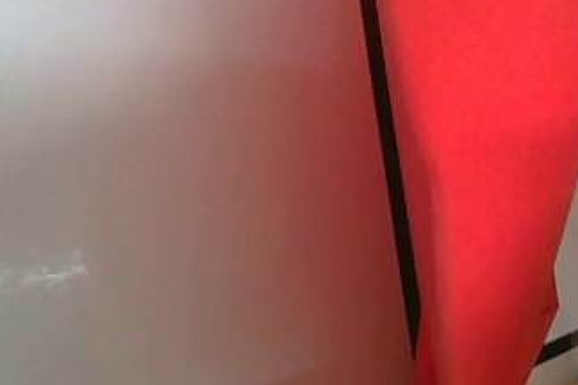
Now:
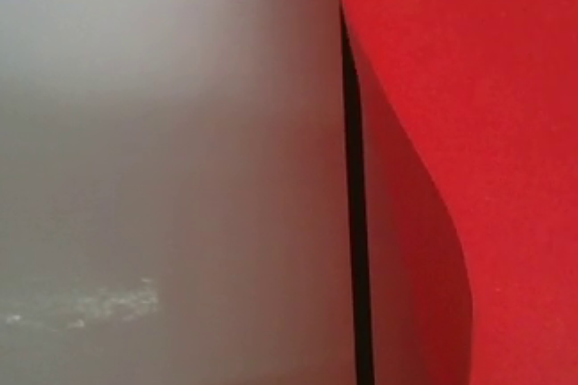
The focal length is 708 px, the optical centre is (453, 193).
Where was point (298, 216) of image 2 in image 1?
[336, 139]
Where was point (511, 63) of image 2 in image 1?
out of view
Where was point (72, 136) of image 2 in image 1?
[114, 68]
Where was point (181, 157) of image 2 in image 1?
[221, 85]
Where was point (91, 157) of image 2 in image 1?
[136, 89]
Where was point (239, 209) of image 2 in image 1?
[282, 135]
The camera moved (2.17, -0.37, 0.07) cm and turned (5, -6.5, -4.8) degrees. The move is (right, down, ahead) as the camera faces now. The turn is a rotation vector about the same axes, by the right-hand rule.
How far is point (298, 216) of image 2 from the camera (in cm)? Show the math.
Same point in image 1: (336, 139)
Lens distortion: small
With the camera's turn undone = (336, 139) rotated by (-5, 6.5, 4.8) degrees = (420, 195)
Parallax in x = 420 − 298 = 122 px
Pixels from centre = 420 − 453 = -33 px
Depth = (focal length × move right − pixels from centre × move ahead) / parallax = (708 × 2.17 − (-33) × 0.07) / 122 = (1536.36 − (-2.31)) / 122 = 1538.67 / 122 = 12.6 cm
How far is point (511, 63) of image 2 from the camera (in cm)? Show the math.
Same point in image 1: out of view, so can't triangulate
Depth ≈ 14.5 cm
